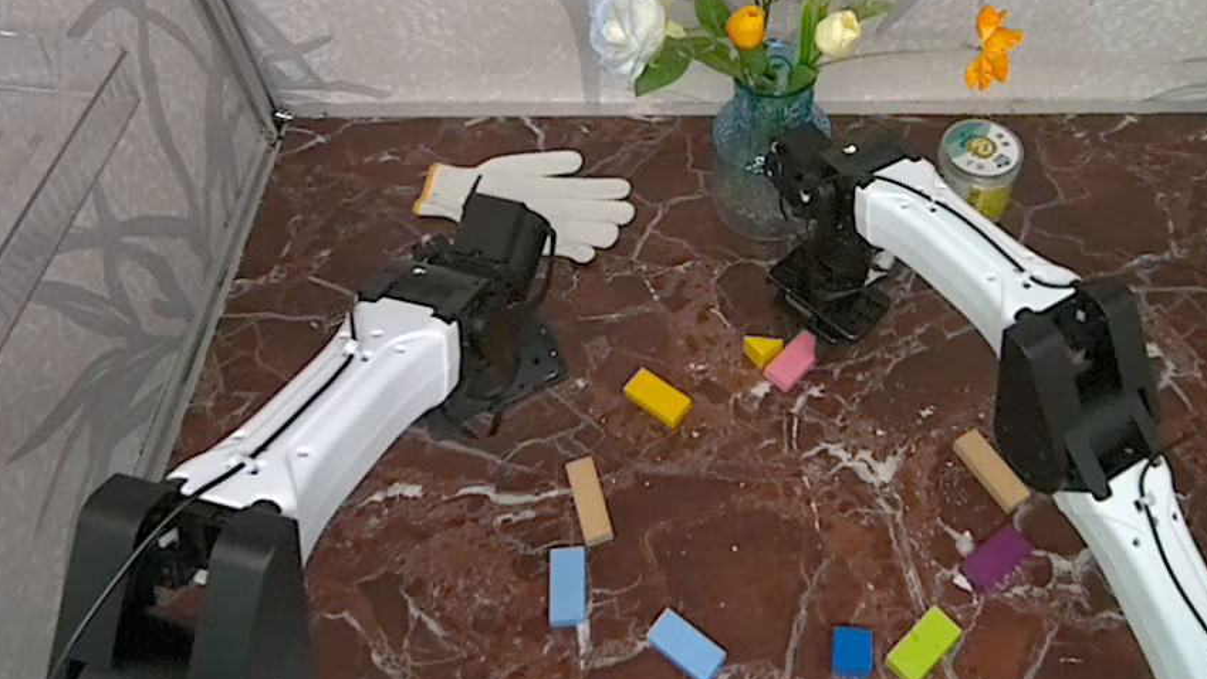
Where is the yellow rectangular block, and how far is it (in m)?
(661, 401), 0.987 m
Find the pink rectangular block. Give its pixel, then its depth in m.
(795, 361), 1.009 m
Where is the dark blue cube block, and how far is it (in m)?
(854, 648), 0.849 m
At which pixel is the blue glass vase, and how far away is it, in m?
(749, 121), 1.032 m
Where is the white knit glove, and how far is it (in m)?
(585, 215), 1.151 m
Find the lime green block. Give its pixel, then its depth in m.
(932, 637), 0.848 m
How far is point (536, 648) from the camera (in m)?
0.850
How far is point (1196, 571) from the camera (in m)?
0.674
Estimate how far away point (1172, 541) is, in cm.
67.2
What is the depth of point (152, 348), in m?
1.044
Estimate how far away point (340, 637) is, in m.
0.860
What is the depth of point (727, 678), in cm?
83.3
